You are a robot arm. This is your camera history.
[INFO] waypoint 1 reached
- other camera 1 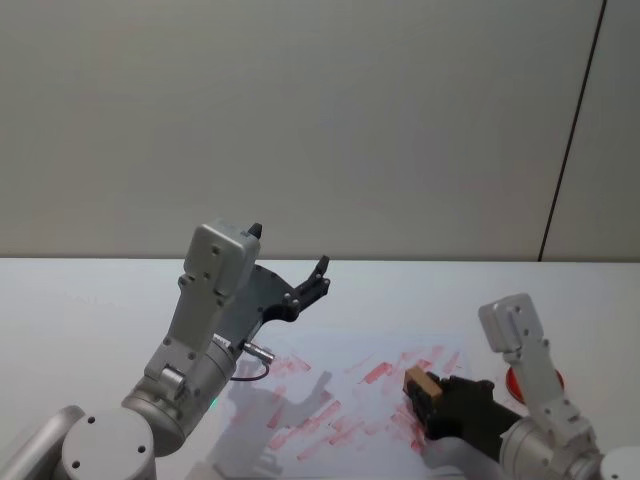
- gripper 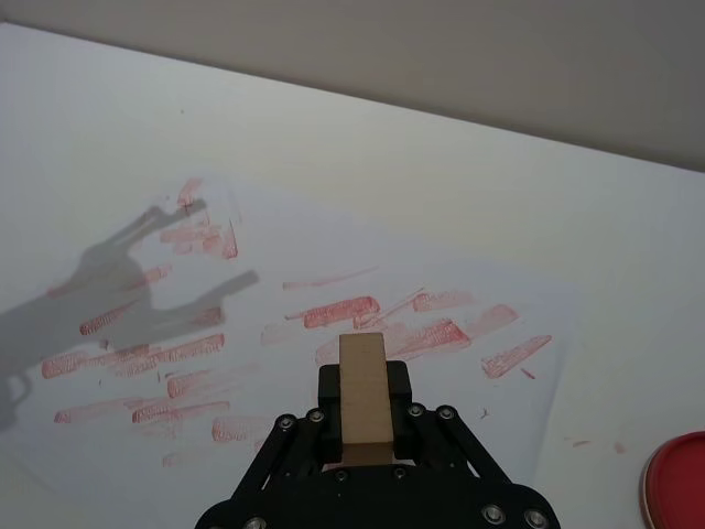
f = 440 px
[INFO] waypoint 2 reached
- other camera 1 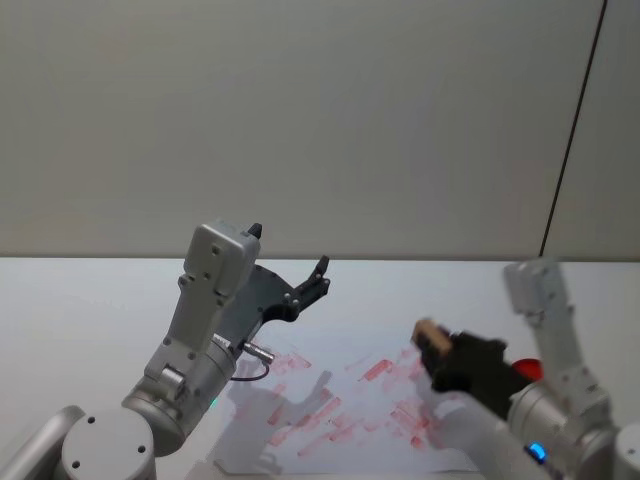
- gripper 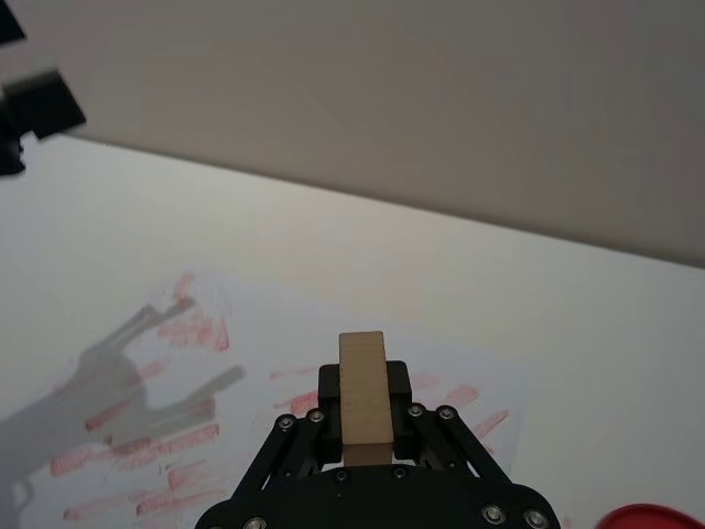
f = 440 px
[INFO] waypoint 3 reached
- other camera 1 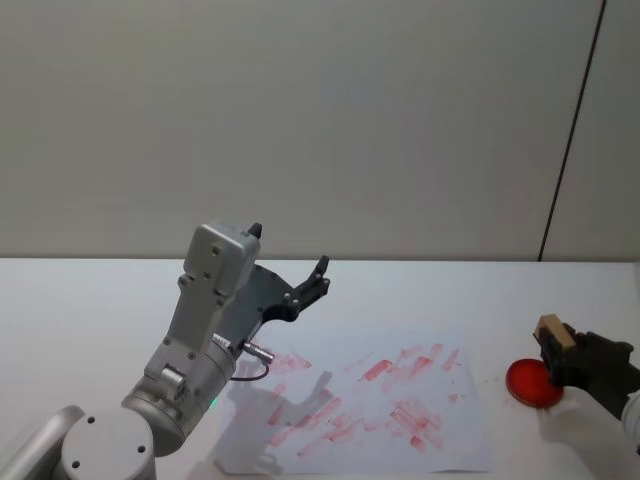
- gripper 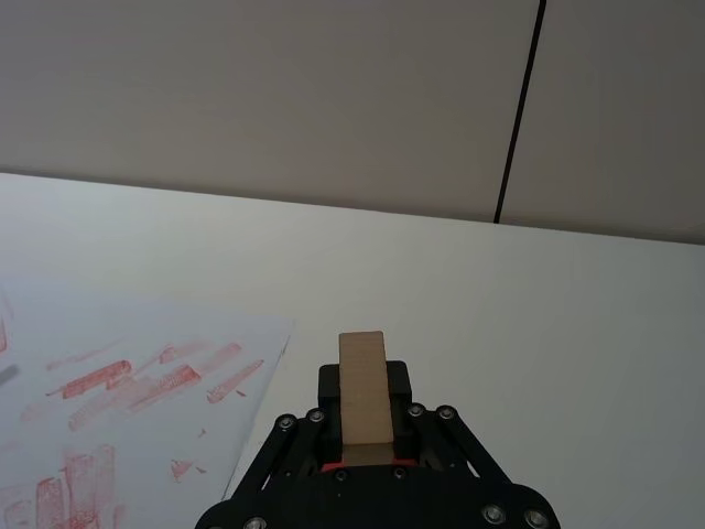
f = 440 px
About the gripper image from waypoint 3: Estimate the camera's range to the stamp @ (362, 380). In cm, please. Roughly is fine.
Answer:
16
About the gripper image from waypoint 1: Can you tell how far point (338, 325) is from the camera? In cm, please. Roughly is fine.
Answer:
24
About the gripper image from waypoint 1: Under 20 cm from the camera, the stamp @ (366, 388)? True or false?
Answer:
True.
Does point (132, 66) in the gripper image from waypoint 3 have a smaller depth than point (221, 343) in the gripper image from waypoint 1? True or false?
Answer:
False.
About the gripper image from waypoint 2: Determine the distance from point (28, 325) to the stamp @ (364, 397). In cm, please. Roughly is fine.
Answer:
31
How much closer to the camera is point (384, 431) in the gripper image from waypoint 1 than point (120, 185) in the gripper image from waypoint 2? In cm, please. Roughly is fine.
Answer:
34
